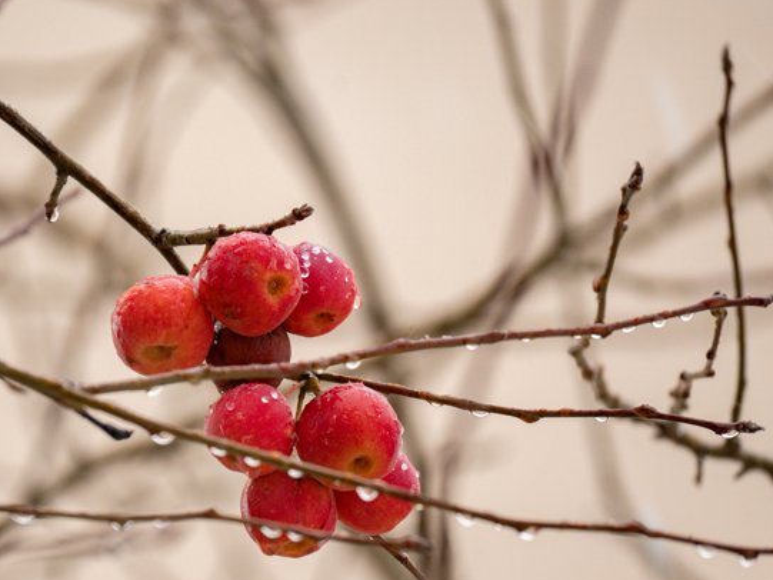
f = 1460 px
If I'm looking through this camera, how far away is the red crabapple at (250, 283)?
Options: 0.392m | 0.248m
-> 0.392m
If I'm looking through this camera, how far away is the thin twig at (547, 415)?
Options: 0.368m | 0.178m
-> 0.368m
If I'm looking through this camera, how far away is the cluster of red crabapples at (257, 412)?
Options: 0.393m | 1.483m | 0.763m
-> 0.393m
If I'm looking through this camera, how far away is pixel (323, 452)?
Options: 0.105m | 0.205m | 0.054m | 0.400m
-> 0.400m
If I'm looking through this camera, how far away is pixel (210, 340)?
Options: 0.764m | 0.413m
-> 0.413m
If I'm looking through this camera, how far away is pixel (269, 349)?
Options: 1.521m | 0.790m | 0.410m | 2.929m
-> 0.410m
